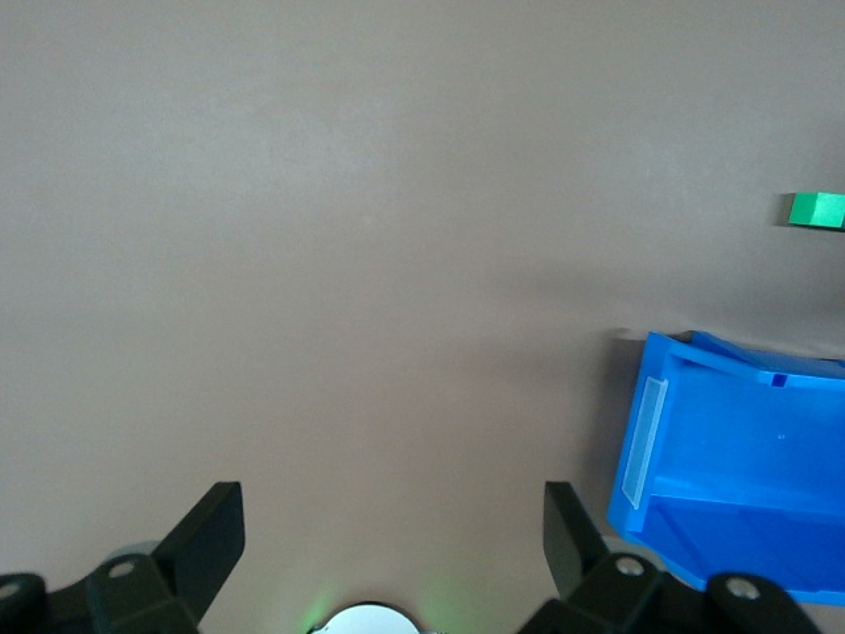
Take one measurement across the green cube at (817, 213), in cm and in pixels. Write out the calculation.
Real size ~ 3.6 cm
Endpoints: (817, 193), (817, 226)
Size in pixels = 226 - 193 = 33 px
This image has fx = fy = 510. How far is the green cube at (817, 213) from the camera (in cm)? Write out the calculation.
Distance from the camera = focal length * real size / size in pixels = 510 * 3.6 / 33 = 55.6 cm
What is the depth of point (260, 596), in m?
0.720
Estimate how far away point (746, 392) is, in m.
0.635
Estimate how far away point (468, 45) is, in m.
0.549
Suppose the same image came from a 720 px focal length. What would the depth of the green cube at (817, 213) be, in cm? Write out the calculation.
Distance from the camera = focal length * real size / size in pixels = 720 * 3.6 / 33 = 78.5 cm
